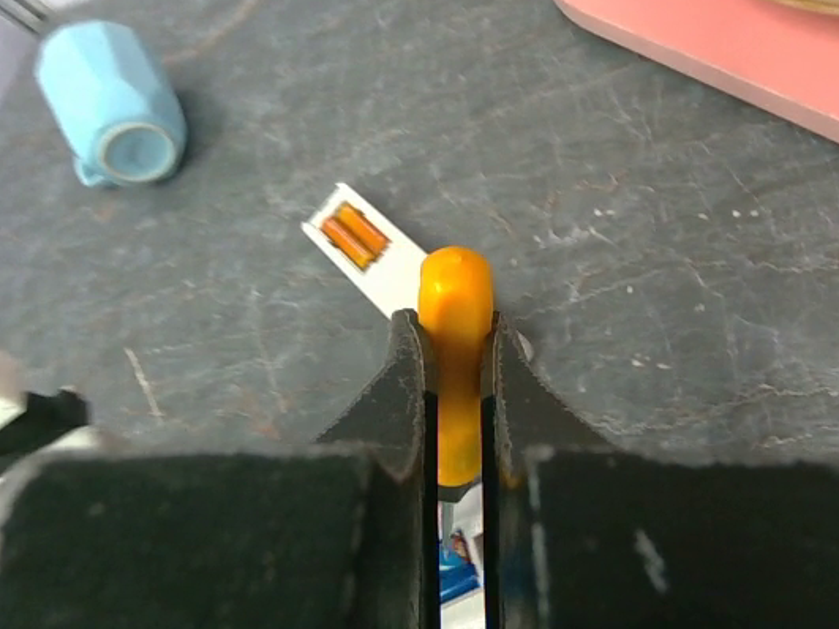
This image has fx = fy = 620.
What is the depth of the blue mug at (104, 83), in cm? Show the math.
Real size ≈ 12.1 cm
Opposite edges: (79, 24), (146, 181)
Size in the image = √((146 - 79)² + (181 - 24)²) = 171 px
Distance = focal length · real size / size in the image = 620 · 12.1 / 171 = 43.9 cm
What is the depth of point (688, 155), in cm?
28.4
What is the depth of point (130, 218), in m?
0.449
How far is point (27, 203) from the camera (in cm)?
52.2
